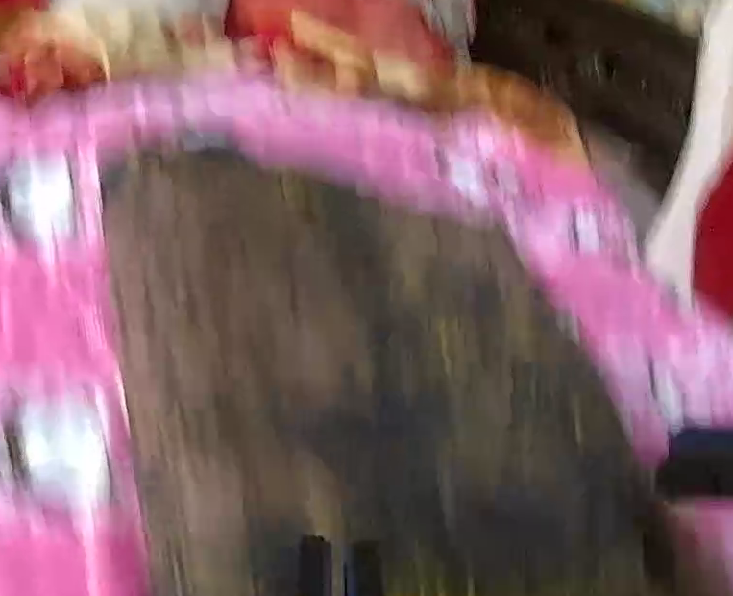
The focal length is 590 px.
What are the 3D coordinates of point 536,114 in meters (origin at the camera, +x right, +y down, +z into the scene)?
(0.191, -0.211, 0.624)

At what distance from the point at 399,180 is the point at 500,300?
0.545ft

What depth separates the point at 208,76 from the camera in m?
0.451

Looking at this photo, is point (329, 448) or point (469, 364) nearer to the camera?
point (329, 448)

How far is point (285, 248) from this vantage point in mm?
211

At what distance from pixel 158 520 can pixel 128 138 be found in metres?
0.252

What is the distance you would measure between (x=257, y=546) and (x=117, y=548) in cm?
7.0

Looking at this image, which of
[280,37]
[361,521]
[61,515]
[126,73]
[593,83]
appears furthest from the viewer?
[593,83]

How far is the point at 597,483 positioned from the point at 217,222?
166mm

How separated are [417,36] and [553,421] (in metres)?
0.900

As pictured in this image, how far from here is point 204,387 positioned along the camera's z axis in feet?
0.502

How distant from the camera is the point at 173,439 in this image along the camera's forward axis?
0.464 ft

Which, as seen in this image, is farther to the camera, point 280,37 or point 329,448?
point 280,37

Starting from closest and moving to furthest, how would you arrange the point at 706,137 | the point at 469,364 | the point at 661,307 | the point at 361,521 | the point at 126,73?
the point at 361,521 → the point at 469,364 → the point at 126,73 → the point at 661,307 → the point at 706,137

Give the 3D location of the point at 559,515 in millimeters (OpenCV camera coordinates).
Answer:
(64, 68, 174)

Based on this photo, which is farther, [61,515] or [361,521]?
[61,515]

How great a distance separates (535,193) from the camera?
60.1 cm

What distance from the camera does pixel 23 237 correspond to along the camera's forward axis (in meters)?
0.244

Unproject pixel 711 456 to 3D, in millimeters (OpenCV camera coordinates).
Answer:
(129, 52, 185)

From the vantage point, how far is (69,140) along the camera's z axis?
30.1cm

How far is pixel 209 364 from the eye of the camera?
0.520ft

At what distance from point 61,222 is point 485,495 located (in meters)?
0.226

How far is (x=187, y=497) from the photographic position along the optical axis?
0.132 m
